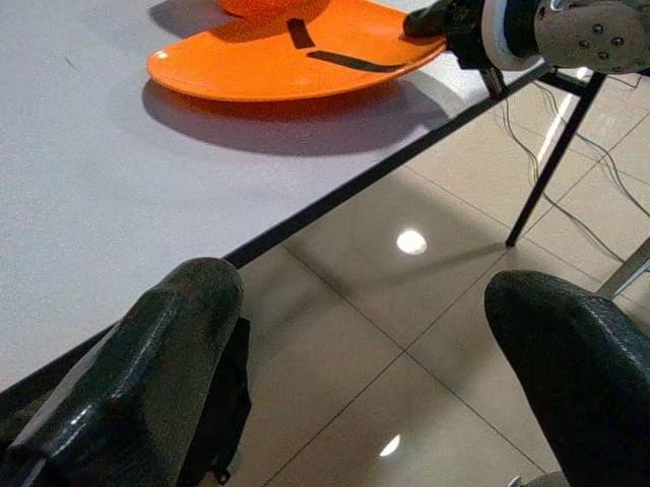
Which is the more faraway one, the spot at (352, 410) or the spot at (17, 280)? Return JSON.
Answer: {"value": "spot at (352, 410)"}
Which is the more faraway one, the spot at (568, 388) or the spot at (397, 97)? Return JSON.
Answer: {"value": "spot at (397, 97)"}
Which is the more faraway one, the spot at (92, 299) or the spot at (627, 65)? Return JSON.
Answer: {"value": "spot at (627, 65)"}
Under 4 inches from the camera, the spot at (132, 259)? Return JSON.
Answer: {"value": false}
